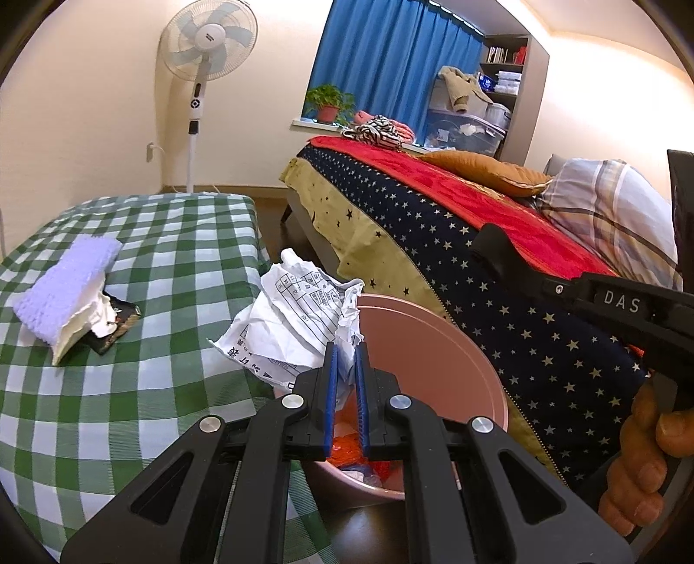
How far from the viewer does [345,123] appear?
1729mm

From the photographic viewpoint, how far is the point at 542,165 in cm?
198.0

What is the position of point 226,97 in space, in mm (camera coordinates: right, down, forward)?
(-647, -997, 1071)

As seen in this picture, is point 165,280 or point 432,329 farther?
point 432,329

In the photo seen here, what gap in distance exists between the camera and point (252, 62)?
1.00m

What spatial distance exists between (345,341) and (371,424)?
2.37 inches

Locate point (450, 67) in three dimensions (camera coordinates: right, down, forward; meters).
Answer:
(0.975, -2.033, 1.757)

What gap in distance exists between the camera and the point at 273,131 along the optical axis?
131.7 centimetres

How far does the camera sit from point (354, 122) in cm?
180.7

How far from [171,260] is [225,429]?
299 millimetres

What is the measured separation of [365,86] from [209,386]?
2.41 m

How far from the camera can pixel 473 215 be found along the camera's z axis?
33.2cm

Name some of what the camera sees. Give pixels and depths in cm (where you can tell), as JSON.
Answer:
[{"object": "purple cloth", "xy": [65, 282]}, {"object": "pink bin", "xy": [456, 347], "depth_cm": 32.3}, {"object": "green checked table", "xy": [152, 243], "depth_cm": 30.4}, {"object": "torn wrapper", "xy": [104, 326]}, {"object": "crumpled white printed paper", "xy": [295, 321], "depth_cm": 14.3}]

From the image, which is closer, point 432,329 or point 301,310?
point 301,310

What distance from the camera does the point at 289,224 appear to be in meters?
1.30

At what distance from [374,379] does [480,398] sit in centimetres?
25.5

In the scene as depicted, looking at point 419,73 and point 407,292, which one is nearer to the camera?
point 407,292

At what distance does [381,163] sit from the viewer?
1.803 feet
